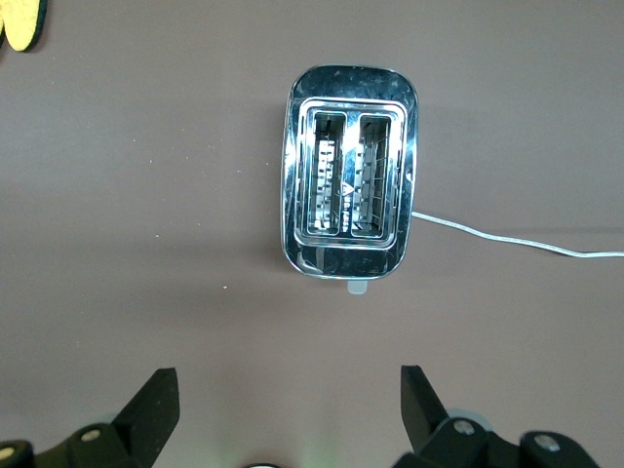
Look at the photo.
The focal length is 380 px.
point x=346, y=18 camera depth:
579 millimeters
point x=133, y=96 camera depth:
596 millimeters
point x=258, y=369 camera depth:
660 millimeters
point x=526, y=316 camera depth:
643 millimeters
point x=59, y=73 camera depth:
592 millimeters
point x=215, y=212 camera depth:
622 millimeters
